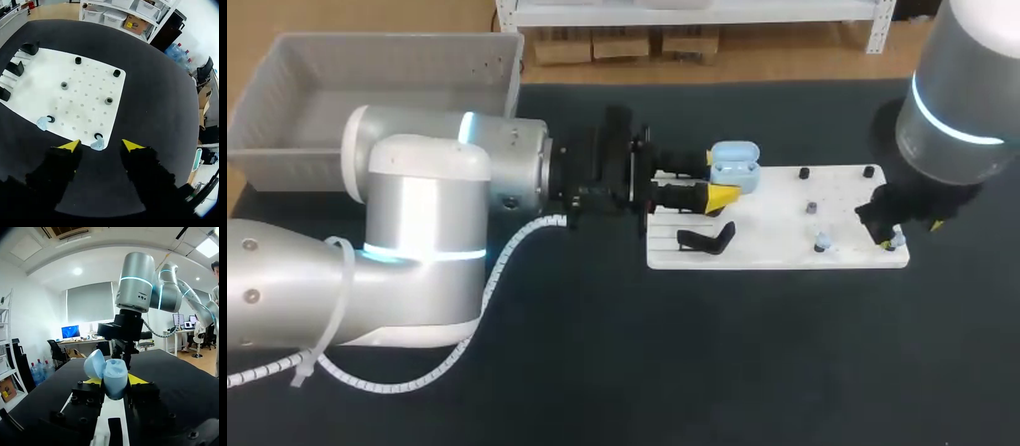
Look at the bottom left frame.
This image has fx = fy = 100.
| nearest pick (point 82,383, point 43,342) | point 82,383 |
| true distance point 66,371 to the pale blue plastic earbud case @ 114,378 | 17 in |
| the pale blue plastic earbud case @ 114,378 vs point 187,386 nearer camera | the pale blue plastic earbud case @ 114,378 |
